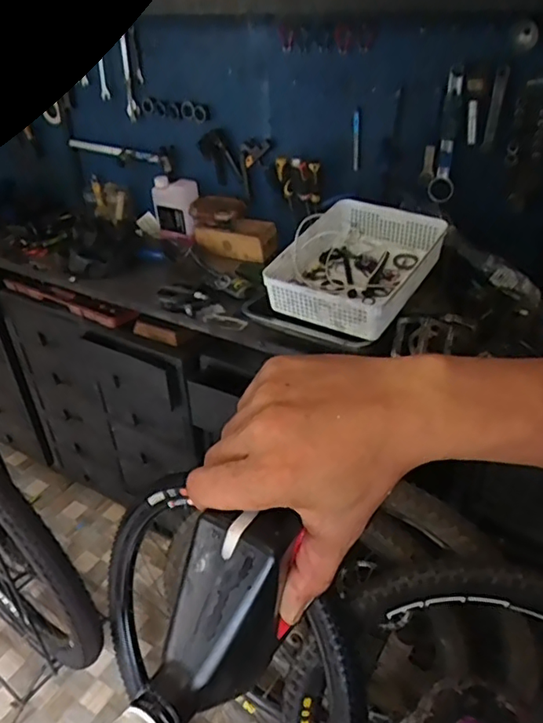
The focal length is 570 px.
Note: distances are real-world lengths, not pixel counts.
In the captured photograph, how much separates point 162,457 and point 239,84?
1.006 meters

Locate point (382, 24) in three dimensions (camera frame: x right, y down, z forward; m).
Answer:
(0.225, -0.682, 1.144)

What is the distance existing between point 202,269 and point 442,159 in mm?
636

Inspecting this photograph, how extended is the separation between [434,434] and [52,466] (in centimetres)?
205.6

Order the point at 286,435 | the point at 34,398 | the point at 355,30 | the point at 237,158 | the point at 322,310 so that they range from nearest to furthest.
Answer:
the point at 286,435 < the point at 322,310 < the point at 355,30 < the point at 237,158 < the point at 34,398

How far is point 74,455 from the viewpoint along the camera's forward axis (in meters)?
1.971

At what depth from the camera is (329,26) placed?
1.187 meters

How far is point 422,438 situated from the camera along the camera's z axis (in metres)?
0.294

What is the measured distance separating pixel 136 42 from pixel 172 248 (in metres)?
0.537

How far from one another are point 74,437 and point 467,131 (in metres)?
1.493

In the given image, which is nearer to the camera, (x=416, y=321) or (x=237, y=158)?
(x=416, y=321)

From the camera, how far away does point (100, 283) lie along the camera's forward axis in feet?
4.608

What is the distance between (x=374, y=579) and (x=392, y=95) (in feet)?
3.528

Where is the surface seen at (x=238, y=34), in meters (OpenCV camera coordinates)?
(-0.078, -0.764, 1.321)

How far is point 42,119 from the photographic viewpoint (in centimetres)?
179.8

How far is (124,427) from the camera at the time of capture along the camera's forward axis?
1.633m

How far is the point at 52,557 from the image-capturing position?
107.9 centimetres

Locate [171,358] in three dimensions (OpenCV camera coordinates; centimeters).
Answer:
(-23.9, -0.7, 135.0)

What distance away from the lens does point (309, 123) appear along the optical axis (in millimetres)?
1352

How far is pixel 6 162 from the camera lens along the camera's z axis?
190.5 centimetres

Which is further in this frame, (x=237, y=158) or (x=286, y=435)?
(x=237, y=158)

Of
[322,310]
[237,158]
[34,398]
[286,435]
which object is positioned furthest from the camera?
[34,398]

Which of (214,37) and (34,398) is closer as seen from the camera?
(214,37)
